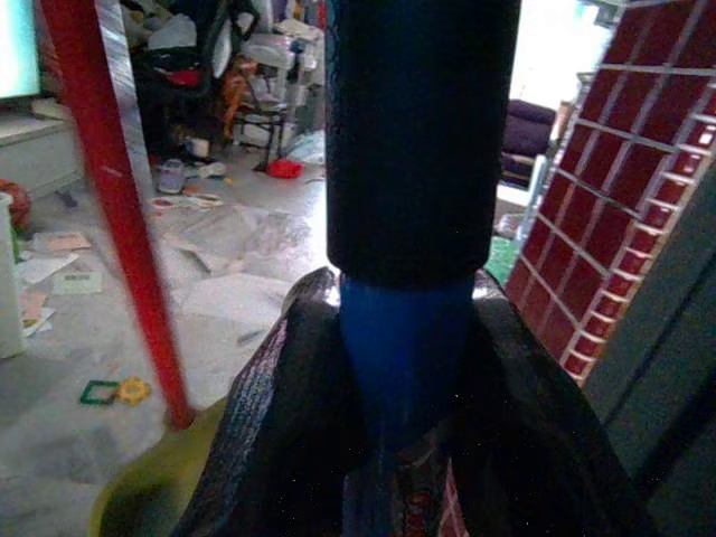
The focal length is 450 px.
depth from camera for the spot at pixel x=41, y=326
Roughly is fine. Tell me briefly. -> 1.24 m.
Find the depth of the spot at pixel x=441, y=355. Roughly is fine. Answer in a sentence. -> That's 0.07 m.
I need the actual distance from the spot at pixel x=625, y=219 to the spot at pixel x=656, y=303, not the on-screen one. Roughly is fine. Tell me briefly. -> Estimated: 0.07 m.
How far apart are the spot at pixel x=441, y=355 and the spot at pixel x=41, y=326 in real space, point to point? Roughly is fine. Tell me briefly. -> Approximately 1.48 m.
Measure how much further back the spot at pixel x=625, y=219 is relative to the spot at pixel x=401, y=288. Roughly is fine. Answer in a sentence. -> The spot at pixel x=625, y=219 is farther by 0.31 m.
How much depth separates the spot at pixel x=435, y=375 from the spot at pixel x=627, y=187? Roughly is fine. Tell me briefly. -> About 0.31 m.
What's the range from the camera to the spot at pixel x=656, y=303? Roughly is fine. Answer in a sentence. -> The camera is 0.35 m from the spot at pixel x=656, y=303.
